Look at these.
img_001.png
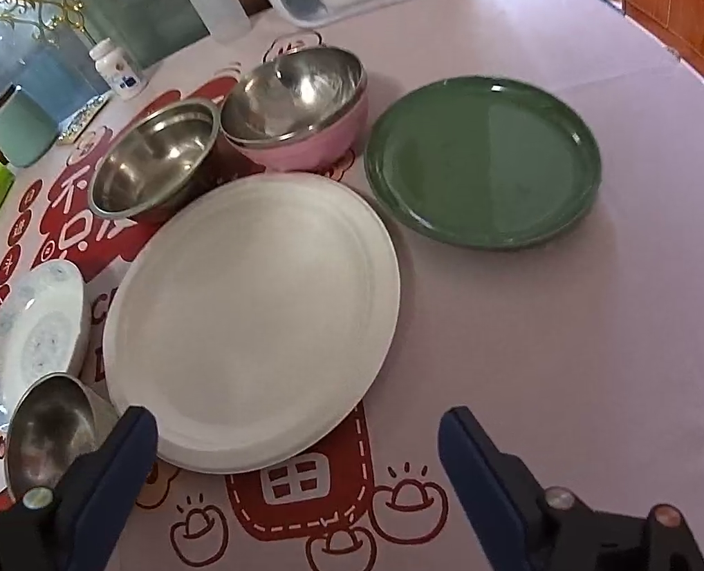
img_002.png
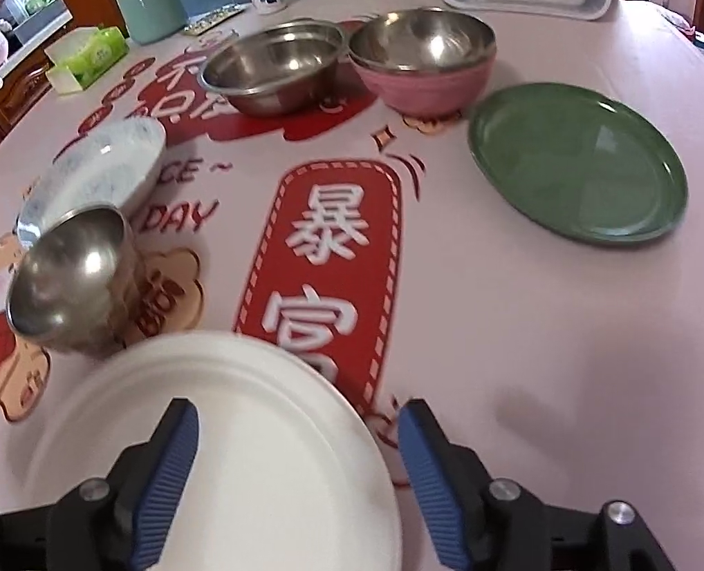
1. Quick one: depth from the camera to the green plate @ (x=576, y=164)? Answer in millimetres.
Roughly 274 mm from the viewpoint.
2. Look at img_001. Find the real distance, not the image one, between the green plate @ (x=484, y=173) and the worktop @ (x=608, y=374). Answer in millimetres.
Around 162 mm, point to point.
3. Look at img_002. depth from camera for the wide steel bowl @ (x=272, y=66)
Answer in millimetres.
Estimated at 403 mm.
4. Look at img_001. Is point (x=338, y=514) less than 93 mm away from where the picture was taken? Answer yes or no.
no
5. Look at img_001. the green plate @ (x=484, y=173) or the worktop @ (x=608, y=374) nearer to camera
Looks like the worktop.
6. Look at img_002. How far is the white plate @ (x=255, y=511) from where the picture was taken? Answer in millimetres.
It's 185 mm away.
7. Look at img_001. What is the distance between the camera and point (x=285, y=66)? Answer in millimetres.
Maybe 327 mm.
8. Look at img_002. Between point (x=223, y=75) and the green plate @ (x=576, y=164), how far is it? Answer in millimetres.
Around 342 mm, point to point.
